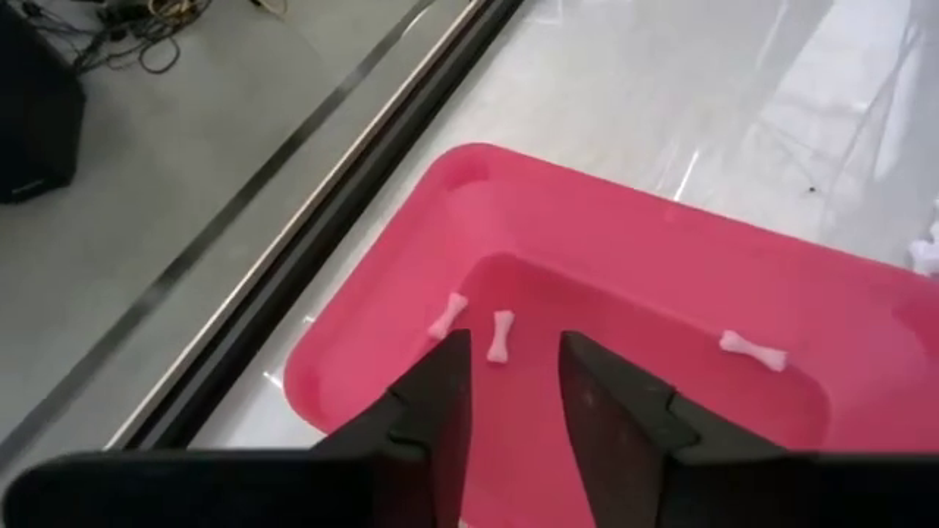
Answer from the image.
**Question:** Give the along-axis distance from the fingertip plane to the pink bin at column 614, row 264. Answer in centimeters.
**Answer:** 9.9

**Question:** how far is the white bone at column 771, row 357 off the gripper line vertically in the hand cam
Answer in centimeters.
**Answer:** down 4.6

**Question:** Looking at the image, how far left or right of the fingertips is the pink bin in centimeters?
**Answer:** right 5.1

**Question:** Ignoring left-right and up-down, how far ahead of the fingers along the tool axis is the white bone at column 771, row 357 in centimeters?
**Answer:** 7.5

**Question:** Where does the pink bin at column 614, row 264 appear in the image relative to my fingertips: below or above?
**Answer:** above

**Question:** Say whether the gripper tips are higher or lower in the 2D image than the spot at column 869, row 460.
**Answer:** higher

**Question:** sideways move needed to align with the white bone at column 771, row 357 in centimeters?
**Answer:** right 11.3

